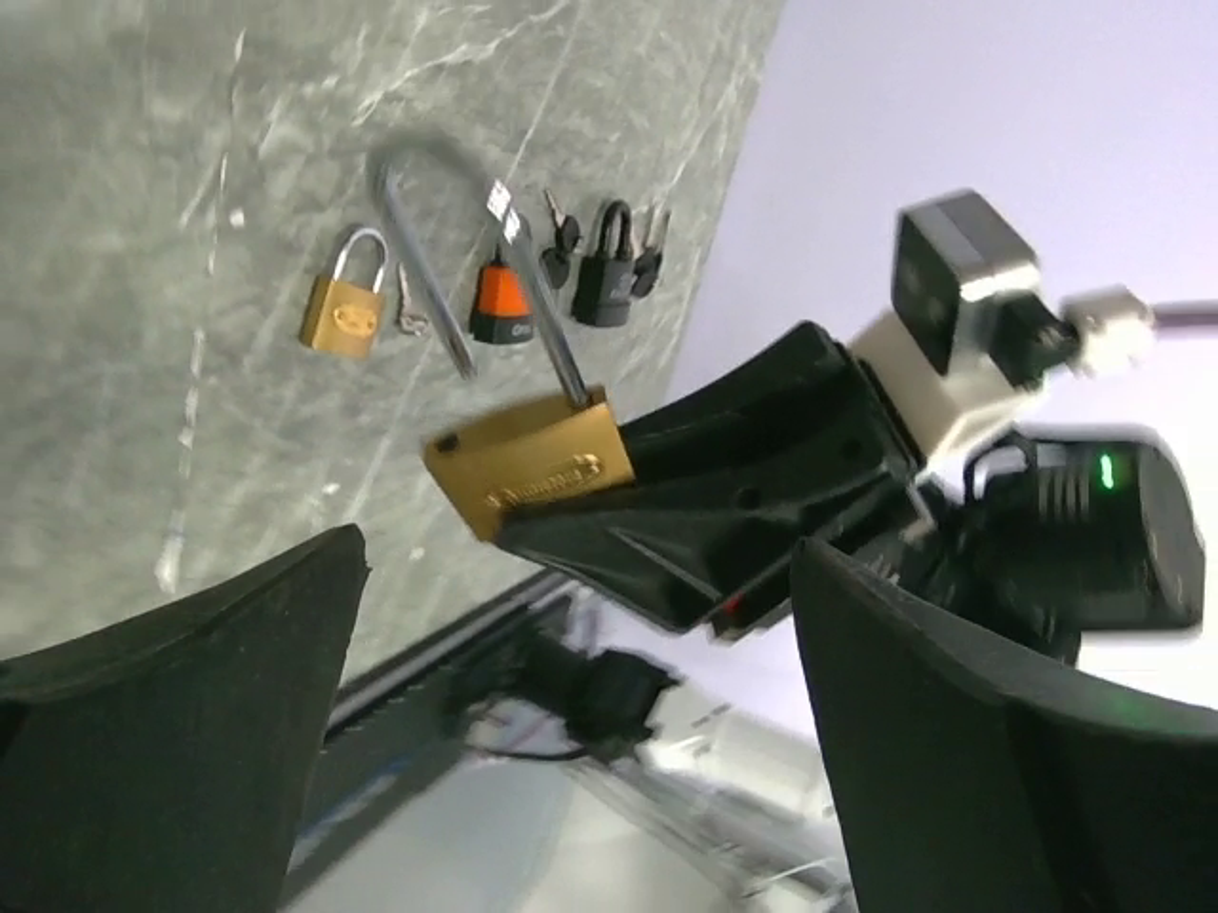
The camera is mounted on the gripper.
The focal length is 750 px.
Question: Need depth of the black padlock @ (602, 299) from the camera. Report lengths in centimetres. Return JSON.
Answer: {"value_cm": 52.7}

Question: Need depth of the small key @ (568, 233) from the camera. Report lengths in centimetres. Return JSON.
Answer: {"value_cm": 48.3}

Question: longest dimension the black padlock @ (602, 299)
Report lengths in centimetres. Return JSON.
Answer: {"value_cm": 9.0}

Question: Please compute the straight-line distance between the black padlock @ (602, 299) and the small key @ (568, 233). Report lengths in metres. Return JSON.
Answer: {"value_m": 0.060}

